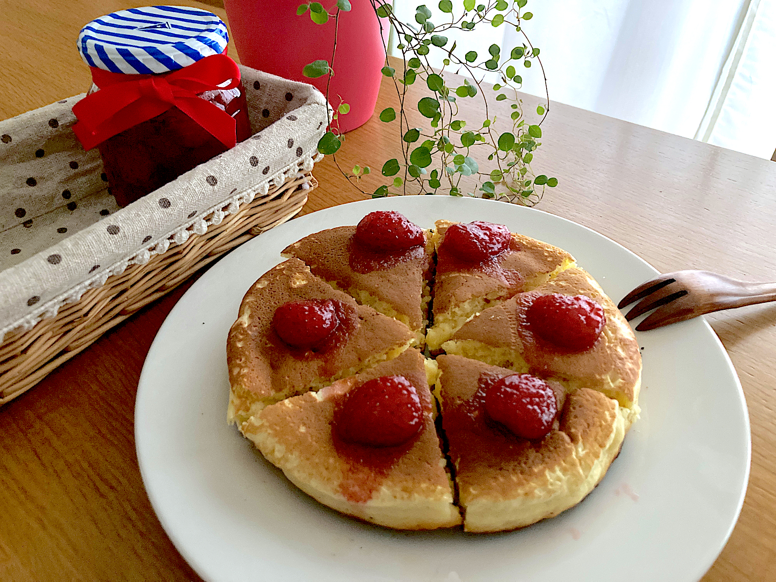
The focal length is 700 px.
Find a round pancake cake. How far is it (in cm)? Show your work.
Location: (444, 401)
Endpoints: (226, 348), (636, 401)
Apparent size = sqrt((636 - 226)^2 + (401 - 348)^2) = 413 px
Real size ≈ 15.4 cm
Distance from the camera = focal length * real size / apparent size = 700 * 15.4 / 413 = 26.1 cm
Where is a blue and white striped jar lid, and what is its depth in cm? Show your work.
Location: (151, 39)
Endpoints: (78, 46), (226, 32)
Apparent size = sqrt((226 - 78)^2 + (46 - 32)^2) = 149 px
Real size ≈ 6.4 cm
Distance from the camera = focal length * real size / apparent size = 700 * 6.4 / 149 = 30.1 cm
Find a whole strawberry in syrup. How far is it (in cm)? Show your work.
Location: (380, 413)
Endpoints: (335, 426), (420, 401)
Apparent size = sqrt((420 - 335)^2 + (426 - 401)^2) = 89 px
Real size ≈ 3.0 cm
Distance from the camera = focal length * real size / apparent size = 700 * 3.0 / 89 = 23.6 cm
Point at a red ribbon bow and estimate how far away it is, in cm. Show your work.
Location: (157, 99)
Endpoints: (73, 112), (239, 82)
Apparent size = sqrt((239 - 73)^2 + (112 - 82)^2) = 169 px
Real size ≈ 7.3 cm
Distance from the camera = focal length * real size / apparent size = 700 * 7.3 / 169 = 30.2 cm
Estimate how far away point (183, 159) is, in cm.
32.6
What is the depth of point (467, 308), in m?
0.290
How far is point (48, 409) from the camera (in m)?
0.277
